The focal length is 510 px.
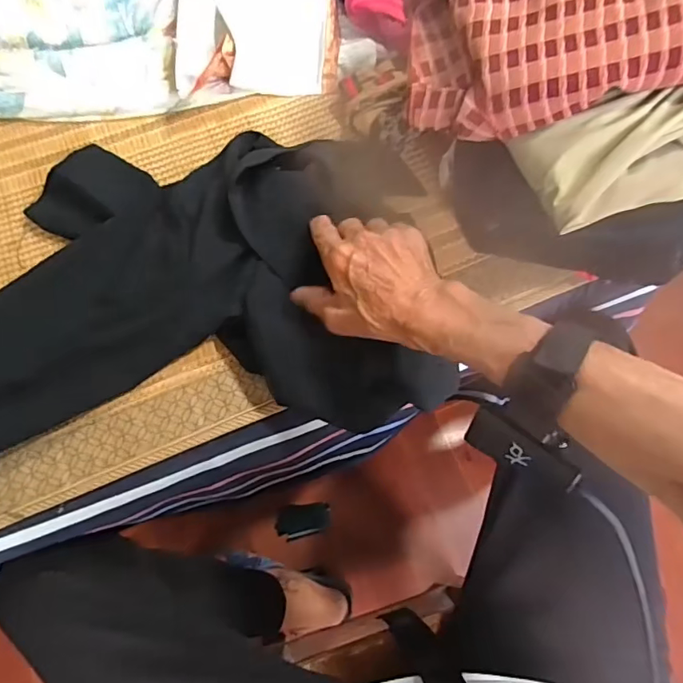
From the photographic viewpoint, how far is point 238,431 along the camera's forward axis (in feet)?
1.416

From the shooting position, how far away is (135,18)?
1.790ft

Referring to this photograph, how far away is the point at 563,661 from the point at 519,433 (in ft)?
0.746

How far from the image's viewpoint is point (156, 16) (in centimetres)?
55.2

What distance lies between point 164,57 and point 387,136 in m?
0.266

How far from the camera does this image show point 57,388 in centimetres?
42.1

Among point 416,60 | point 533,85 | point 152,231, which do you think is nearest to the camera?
point 533,85

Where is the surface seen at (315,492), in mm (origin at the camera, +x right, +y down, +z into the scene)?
(-46, 249, 823)

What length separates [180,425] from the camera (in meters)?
0.422

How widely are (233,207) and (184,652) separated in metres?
0.396

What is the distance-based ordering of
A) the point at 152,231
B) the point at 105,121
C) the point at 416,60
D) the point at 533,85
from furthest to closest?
the point at 105,121 > the point at 152,231 > the point at 416,60 > the point at 533,85

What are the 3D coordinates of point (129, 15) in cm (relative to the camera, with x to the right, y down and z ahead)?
(-23.3, -35.4, 54.8)

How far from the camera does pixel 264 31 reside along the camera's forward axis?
55.2 cm

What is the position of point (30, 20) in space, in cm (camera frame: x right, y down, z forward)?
(-33.2, -34.0, 52.7)

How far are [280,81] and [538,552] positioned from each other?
0.530 m

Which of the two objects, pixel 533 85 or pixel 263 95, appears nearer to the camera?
pixel 533 85

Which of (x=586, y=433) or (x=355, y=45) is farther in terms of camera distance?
(x=355, y=45)

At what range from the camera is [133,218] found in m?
0.461

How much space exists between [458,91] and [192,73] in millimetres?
296

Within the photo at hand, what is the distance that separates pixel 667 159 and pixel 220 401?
388mm

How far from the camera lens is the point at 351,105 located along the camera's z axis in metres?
0.512

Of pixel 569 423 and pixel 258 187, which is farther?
pixel 258 187

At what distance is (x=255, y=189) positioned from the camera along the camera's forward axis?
450 millimetres
